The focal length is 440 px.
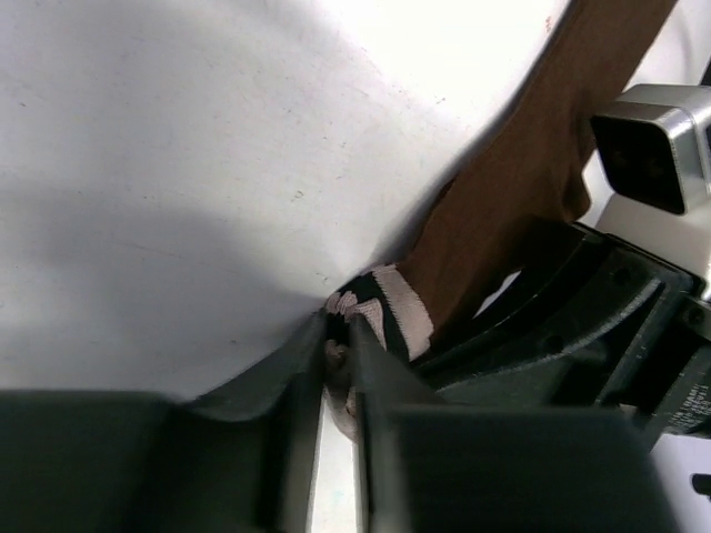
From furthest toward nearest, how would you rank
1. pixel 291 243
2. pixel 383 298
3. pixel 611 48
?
pixel 611 48
pixel 383 298
pixel 291 243

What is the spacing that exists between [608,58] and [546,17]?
0.058 m

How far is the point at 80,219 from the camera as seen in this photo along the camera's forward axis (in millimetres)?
90

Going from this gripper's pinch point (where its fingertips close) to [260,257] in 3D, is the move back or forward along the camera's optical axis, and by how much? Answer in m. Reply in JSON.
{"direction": "back", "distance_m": 0.025}

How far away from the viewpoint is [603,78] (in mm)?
204

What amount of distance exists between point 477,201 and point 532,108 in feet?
0.148

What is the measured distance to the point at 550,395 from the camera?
0.552ft

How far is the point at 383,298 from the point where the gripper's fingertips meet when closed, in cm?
1.9

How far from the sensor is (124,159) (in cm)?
9.1

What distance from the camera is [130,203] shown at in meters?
0.095

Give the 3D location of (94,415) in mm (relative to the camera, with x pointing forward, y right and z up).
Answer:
(32, -20, -11)

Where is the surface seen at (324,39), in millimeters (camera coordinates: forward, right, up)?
(109, -7, 58)

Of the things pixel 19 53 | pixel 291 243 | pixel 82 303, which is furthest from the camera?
pixel 291 243

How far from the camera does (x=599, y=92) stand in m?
0.206

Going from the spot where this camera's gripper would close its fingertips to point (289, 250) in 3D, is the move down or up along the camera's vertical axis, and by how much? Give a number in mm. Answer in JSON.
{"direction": "up", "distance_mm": 23}

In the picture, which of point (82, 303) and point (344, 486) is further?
point (344, 486)

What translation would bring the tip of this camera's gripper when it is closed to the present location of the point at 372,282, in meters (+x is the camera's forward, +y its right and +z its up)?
(0.004, 0.013, 0.013)

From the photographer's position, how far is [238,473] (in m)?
0.056

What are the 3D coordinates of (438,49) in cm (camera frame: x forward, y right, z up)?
(13.4, 2.6, 6.9)

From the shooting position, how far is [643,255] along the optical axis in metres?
0.164

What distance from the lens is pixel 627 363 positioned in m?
0.153

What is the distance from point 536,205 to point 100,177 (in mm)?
181

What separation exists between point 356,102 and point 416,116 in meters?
0.026

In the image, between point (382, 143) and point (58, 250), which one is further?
point (382, 143)

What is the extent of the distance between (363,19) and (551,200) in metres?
0.141

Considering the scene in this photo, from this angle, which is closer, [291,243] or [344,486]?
[291,243]
